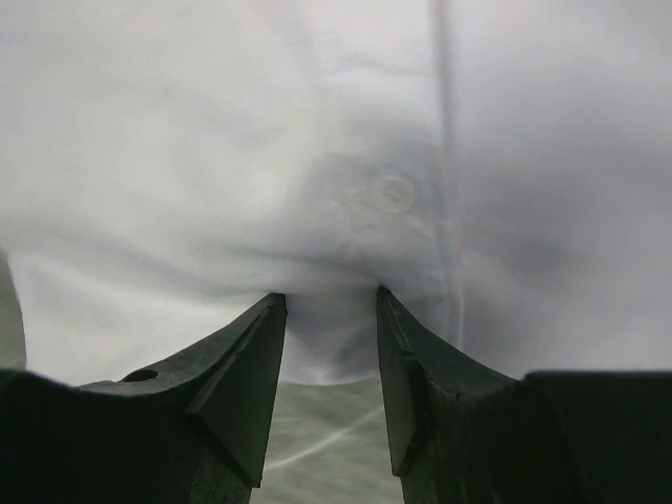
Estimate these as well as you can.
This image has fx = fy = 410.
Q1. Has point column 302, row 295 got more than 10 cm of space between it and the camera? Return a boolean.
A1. True

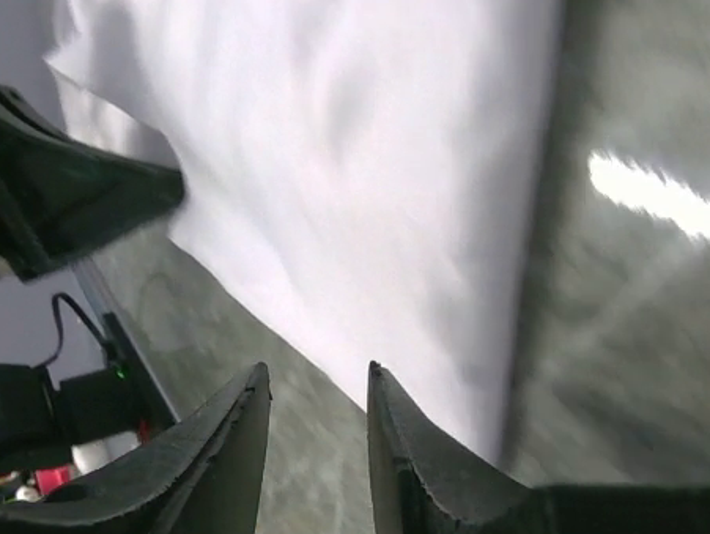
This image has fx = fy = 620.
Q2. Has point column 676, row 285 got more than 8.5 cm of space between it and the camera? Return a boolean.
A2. True

